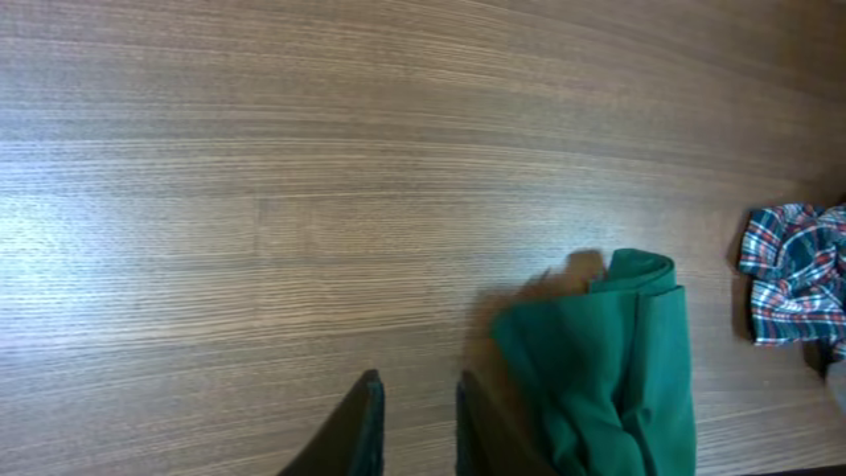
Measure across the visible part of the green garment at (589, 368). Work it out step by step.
Actual size ~ 14.2 cm
Edge pixels: (514, 375), (689, 359)
Size in the image = sqrt((689 - 514)**2 + (375 - 359)**2) = 176 px
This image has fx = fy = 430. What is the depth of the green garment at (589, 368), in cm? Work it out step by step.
Depth = focal length * actual size / size in the image = 430 * 14.2 / 176 = 34.7 cm
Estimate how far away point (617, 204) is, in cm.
42.4
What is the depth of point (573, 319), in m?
0.34
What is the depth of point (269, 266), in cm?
31.3
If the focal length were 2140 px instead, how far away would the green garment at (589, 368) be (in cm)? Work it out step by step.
Depth = focal length * actual size / size in the image = 2140 * 14.2 / 176 = 172.7 cm
